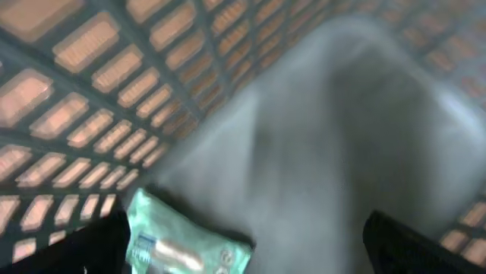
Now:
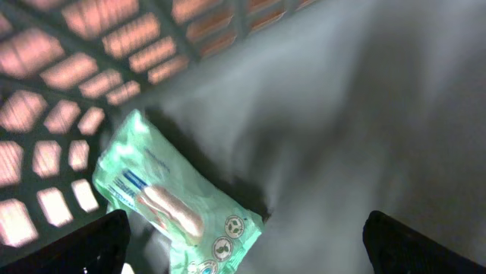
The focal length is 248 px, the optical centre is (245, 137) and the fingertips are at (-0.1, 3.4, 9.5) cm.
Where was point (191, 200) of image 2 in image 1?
[191, 244]
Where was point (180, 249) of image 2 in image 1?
out of view
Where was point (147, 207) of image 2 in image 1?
[159, 258]
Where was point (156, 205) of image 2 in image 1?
[166, 254]
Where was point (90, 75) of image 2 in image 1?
[105, 174]
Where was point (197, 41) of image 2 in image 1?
[172, 131]
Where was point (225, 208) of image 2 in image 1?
[218, 244]
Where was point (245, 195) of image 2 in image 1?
[232, 232]
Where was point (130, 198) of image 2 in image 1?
[146, 253]
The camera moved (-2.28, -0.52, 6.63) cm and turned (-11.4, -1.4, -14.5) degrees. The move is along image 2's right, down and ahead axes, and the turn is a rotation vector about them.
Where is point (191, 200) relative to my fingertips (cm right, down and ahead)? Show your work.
In image 1: (191, 244)
Lens distortion: small
Corrected for the turn = (191, 244) rotated by (11.4, 1.4, 14.5) degrees = (183, 175)
Disparity in y = 175 - 200 = -25 px
Pixels from centre = 175 - 137 = 38 px
Depth = (focal length * move down - pixels from centre * move ahead) / disparity = (248 * (-0.52) - 38 * 6.63) / (-25) = (-128.96 - 251.94) / (-25) = -380.9 / (-25) = 15.2 cm
Right of the camera = (x - centre x) * depth / focal length = (191 - 245) * 15.2 / 248 = -3.3 cm
Down from the camera = (y - centre y) * depth / focal length = (200 - 137) * 15.2 / 248 = 3.9 cm
Offset = (right, down, depth) - fingertips = (-3.3, 3.9, 15.2) - (-0.1, 3.4, 9.5) = (-3.2, 0.5, 5.7) cm
Between the fingers? no
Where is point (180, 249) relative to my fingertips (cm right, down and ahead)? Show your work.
In image 1: out of view, so can't triangulate
Depth: about 14.8 cm
Right of the camera = (x - centre x) * depth / focal length = (180 - 245) * 14.8 / 248 = -3.9 cm
Down from the camera = (y - centre y) * depth / focal length = (249 - 137) * 14.8 / 248 = 6.7 cm
Offset = (right, down, depth) - fingertips = (-3.9, 6.7, 14.8) - (-0.1, 3.4, 9.5) = (-3.8, 3.3, 5.3) cm
Between the fingers? no
